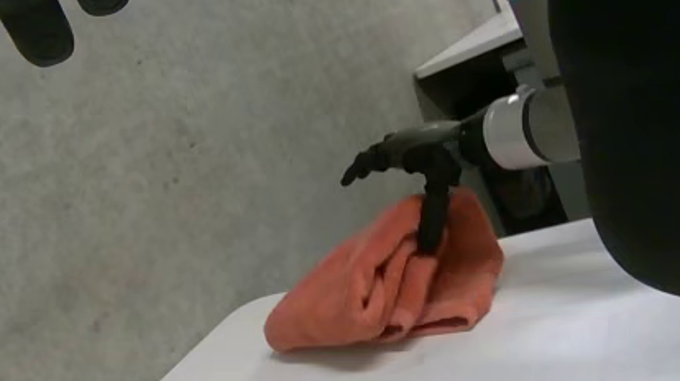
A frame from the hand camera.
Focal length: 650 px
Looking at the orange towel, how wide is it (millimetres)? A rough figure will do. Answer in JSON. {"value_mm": 114}
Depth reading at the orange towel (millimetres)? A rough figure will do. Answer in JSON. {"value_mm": 572}
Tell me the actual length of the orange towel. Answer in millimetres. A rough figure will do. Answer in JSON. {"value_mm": 213}
